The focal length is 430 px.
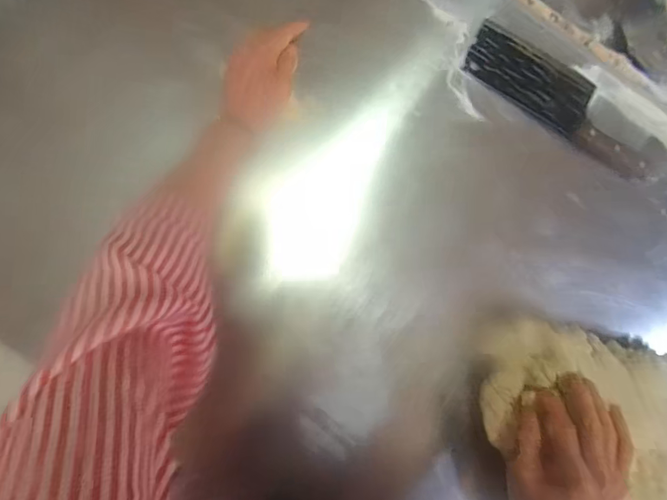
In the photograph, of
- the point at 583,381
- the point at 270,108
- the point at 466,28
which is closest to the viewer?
the point at 270,108

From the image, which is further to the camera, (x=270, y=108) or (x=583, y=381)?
(x=583, y=381)

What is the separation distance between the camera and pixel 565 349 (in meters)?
0.486

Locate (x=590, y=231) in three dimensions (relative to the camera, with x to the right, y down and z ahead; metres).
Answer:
(0.328, -0.027, 0.555)

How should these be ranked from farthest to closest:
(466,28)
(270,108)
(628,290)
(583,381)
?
(628,290) > (466,28) > (583,381) > (270,108)

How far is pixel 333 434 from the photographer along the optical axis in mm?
509

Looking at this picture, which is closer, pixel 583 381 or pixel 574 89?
pixel 583 381

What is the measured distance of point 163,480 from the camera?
0.242 m

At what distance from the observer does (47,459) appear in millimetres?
227

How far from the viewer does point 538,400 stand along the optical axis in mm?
467

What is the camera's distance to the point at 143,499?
233mm

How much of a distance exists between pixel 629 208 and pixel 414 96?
0.315 m

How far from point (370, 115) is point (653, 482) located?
1.684ft

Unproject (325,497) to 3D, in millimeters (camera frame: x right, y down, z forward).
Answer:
(-11, 306, 587)

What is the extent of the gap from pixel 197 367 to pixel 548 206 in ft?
1.471

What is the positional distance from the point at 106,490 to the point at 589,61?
665mm

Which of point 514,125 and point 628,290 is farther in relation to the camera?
point 628,290

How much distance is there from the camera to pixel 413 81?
53.0cm

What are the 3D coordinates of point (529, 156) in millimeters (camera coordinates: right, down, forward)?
(245, -119, 531)

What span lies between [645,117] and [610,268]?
0.211 metres

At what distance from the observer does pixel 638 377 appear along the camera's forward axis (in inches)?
19.91

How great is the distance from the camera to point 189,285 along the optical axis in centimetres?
32.2

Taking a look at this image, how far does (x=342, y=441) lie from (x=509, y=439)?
0.581 feet
